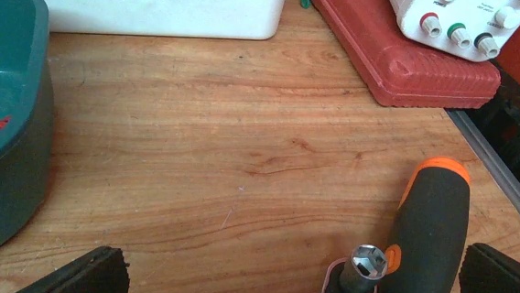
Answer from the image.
Should the TCP slide left or right to align with the teal bin located at [19, 120]?
Answer: left
To center the gripper's aim on the teal bin located at [19, 120], which vertical direction in the camera picture?
Answer: up
how far do I still have to push forward to be even with the teal bin located at [19, 120]
Report lengths in inches.
Answer: 2.1 inches
